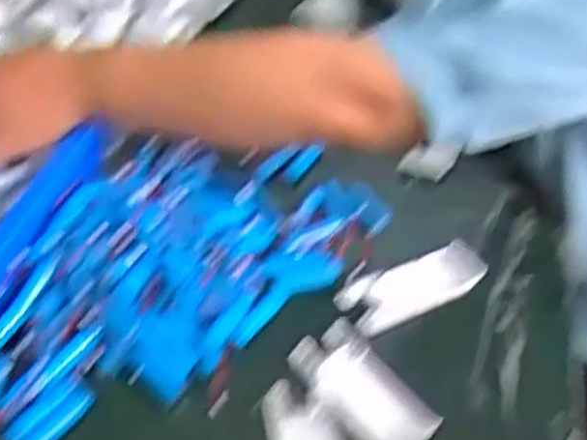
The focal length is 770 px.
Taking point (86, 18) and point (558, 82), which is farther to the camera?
point (86, 18)

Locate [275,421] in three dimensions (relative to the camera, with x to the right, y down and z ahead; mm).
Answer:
(-12, 128, 489)

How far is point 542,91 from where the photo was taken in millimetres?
504

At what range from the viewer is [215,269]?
1.865 ft

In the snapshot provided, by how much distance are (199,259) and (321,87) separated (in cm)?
15.5

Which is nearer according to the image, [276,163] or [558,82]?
[558,82]

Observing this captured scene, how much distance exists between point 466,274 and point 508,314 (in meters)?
0.044

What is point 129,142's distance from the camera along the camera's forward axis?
62.6cm

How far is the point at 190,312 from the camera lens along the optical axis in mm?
540

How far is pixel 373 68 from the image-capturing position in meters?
0.504

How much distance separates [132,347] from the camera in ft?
1.704

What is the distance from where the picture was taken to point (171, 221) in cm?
57.5

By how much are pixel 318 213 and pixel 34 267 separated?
22.7 cm

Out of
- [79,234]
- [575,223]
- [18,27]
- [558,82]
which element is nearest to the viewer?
[558,82]

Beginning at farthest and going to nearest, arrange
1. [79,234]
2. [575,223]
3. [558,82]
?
1. [575,223]
2. [79,234]
3. [558,82]

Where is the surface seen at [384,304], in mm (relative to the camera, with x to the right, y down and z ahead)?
(67, 62, 570)

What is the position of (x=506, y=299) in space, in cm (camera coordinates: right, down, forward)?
(16.1, 6.0, 58.2)

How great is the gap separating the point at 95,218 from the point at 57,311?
0.079 metres

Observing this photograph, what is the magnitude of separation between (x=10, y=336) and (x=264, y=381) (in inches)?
7.03

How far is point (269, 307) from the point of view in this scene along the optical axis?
563 millimetres

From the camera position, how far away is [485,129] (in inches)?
21.14

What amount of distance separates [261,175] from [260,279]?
10.6 centimetres

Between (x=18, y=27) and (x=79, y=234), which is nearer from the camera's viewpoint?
(x=79, y=234)
